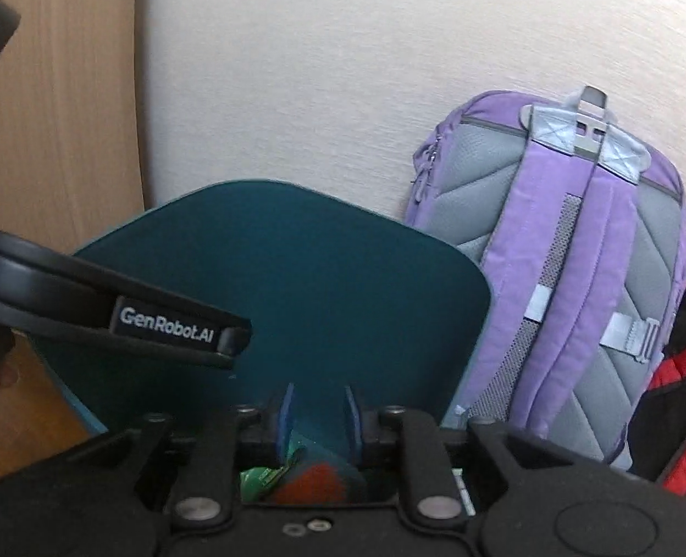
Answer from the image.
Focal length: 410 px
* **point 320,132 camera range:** 0.559 metres.
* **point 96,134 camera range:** 0.559 metres.
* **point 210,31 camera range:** 0.520 metres.
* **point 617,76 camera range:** 0.366 metres.
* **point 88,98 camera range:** 0.520 metres.
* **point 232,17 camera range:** 0.500 metres.
